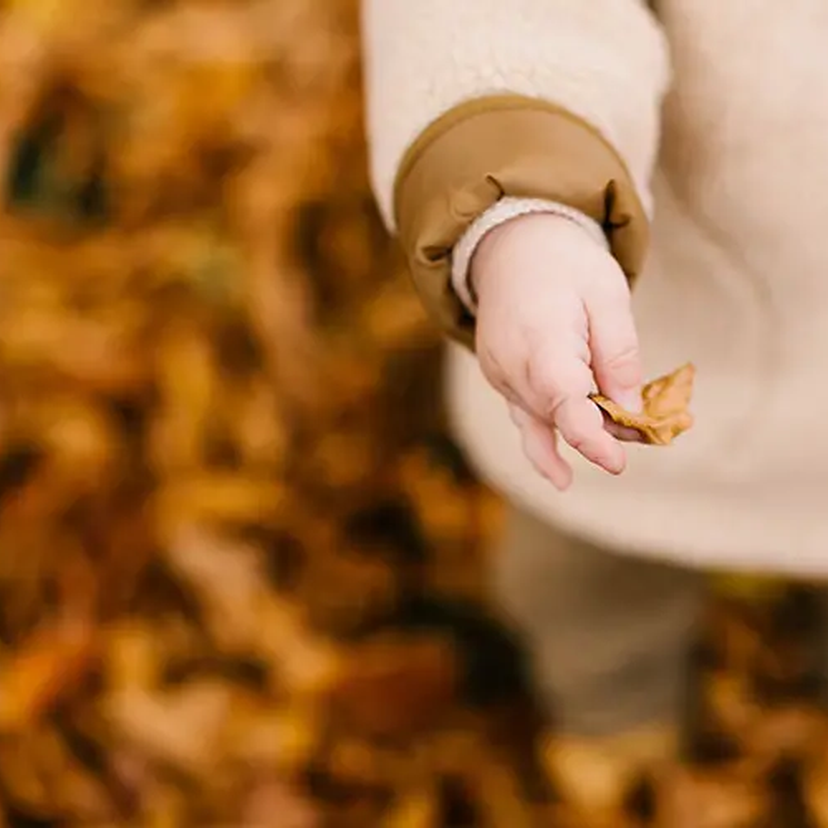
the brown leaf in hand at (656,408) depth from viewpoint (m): 0.798
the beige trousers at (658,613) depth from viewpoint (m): 1.303
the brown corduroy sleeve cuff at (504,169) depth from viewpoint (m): 0.800
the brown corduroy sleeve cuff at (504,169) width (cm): 8.9
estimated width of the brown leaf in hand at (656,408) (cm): 2.9
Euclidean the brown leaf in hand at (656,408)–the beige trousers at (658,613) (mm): 520
